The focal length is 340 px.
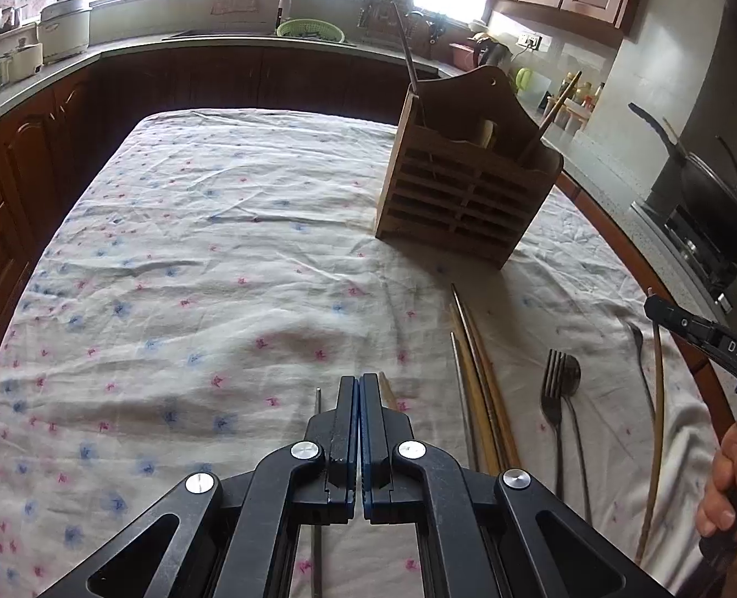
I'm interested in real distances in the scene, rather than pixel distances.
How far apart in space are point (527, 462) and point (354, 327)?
6.34 inches

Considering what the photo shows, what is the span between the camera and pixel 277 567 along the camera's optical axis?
0.149 feet

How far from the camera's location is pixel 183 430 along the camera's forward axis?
0.162 metres

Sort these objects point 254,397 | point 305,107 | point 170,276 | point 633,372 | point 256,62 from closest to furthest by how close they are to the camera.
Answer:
1. point 254,397
2. point 170,276
3. point 633,372
4. point 256,62
5. point 305,107

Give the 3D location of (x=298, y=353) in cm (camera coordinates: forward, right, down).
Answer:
(21.7, -4.6, 3.6)

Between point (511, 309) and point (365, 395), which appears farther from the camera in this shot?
point (511, 309)

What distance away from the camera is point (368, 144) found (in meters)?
0.472

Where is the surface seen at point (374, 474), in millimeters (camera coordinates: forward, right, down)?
(74, 2, 42)

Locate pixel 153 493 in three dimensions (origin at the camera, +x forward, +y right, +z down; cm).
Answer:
(13.3, -11.4, 10.5)

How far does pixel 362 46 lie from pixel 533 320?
4.472 feet

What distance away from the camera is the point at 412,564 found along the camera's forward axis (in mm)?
143

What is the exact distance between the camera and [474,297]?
0.981ft

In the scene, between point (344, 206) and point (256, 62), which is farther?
point (256, 62)

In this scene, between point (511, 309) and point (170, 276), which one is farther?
point (511, 309)

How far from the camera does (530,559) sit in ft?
0.143

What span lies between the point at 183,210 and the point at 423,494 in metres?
0.316

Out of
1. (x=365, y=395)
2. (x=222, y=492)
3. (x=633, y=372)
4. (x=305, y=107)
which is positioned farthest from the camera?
(x=305, y=107)

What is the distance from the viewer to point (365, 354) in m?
0.230

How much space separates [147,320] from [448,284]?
24.9cm

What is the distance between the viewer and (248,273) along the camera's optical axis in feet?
0.825

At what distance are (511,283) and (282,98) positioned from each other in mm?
1253

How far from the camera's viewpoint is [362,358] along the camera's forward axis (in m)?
0.227

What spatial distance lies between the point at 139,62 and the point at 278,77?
1.957 ft
